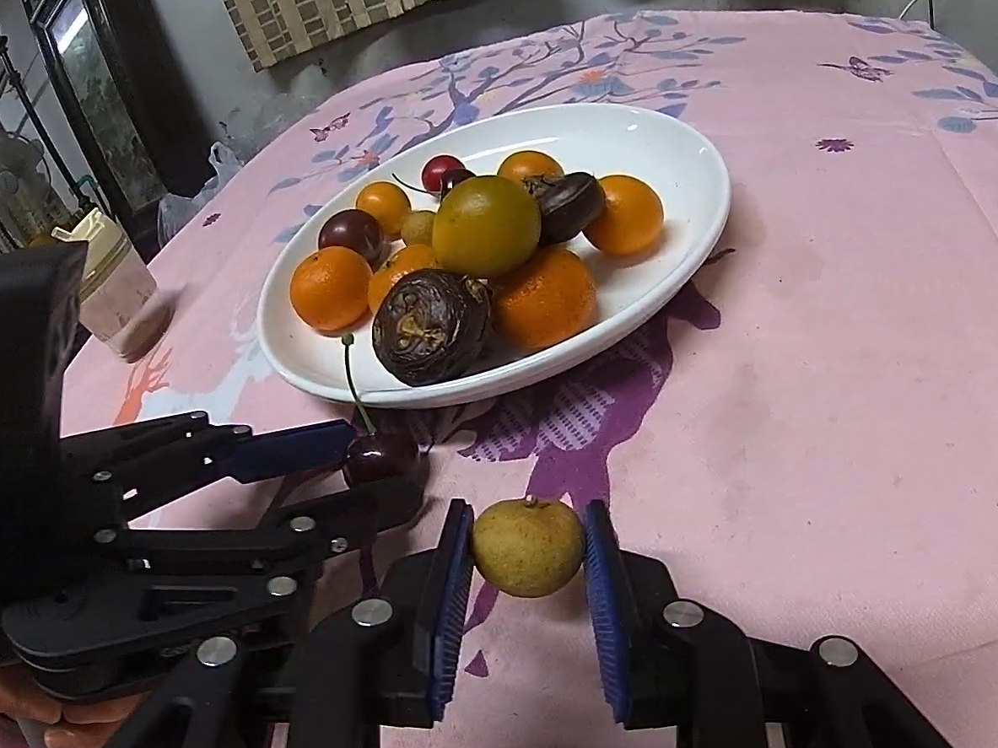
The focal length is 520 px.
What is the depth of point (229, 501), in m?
0.21
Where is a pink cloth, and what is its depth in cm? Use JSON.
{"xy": [879, 433], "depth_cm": 14.6}
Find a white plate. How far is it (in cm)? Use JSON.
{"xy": [602, 139], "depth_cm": 30.0}
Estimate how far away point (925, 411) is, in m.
0.14
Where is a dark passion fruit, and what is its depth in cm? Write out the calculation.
Position in the image: (429, 330)
Edge pixels: (415, 385), (447, 272)
Size in pixels = √((447 - 415)² + (385 - 272)²) = 117 px
Actual size ≈ 4.1 cm
Distance from the camera = focal length × actual size / size in pixels = 520 × 4.1 / 117 = 18.2 cm
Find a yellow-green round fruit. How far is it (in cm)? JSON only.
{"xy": [523, 542], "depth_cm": 10.2}
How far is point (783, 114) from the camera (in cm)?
30.9
